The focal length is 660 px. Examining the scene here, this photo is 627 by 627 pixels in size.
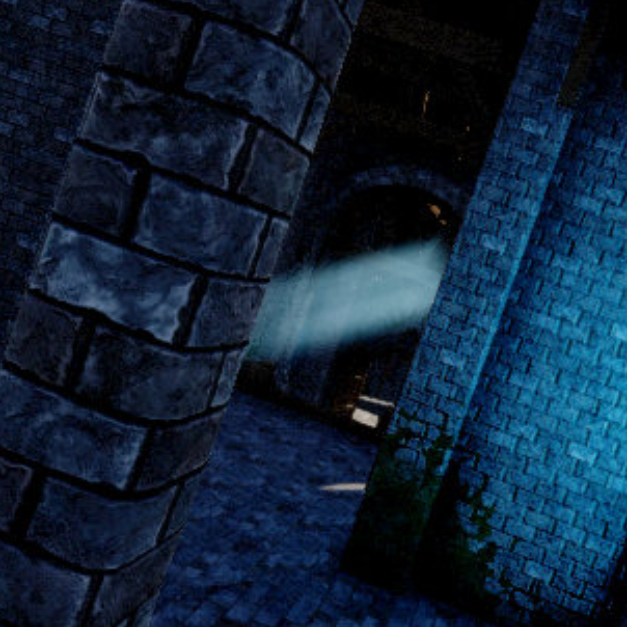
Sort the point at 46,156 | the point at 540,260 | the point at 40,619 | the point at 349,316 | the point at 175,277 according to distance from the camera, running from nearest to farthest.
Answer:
the point at 175,277
the point at 40,619
the point at 540,260
the point at 46,156
the point at 349,316

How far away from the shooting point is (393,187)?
17.4 meters

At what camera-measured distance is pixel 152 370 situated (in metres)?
1.77

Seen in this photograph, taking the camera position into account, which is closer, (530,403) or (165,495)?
(165,495)

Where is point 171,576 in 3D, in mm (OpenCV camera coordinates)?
(-1384, 2672, 7241)

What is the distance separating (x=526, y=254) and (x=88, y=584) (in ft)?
23.1

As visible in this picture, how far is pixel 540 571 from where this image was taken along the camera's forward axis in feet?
26.0

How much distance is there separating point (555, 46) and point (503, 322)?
341cm

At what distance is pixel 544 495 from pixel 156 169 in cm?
742

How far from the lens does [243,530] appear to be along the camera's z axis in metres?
8.70

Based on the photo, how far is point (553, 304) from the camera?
7832 mm

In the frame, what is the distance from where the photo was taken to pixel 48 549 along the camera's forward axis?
1844mm

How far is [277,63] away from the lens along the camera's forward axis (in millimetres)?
1698

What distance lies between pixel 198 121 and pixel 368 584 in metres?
7.64

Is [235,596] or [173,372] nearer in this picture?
[173,372]

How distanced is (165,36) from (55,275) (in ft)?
2.20

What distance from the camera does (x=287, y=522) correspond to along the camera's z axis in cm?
930

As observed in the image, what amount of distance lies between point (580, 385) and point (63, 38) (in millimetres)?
8365

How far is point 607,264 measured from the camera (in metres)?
7.64

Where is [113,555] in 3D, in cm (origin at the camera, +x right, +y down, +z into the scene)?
(-50, 62, 185)

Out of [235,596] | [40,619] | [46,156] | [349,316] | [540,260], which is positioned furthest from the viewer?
[349,316]

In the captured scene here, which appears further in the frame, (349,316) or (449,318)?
(349,316)

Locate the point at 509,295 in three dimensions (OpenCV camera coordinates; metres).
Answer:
(2.47, -0.22, 7.99)
